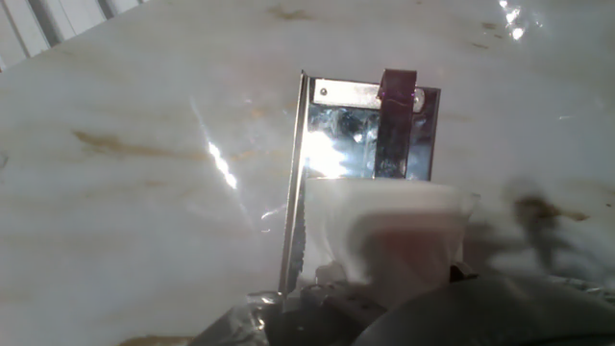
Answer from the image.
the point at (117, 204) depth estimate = 31 cm
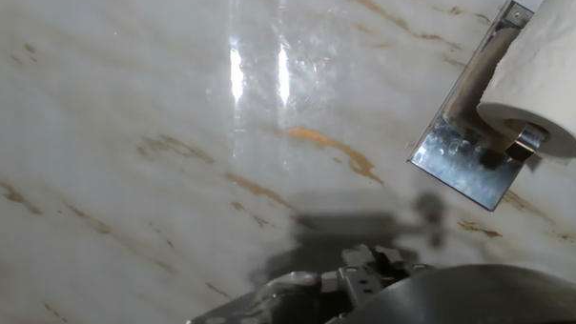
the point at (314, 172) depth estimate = 29 cm
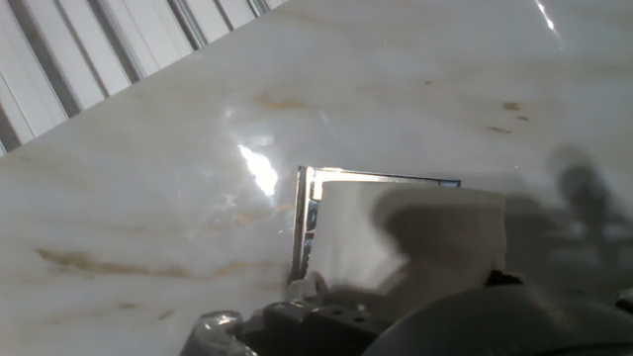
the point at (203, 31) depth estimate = 29 cm
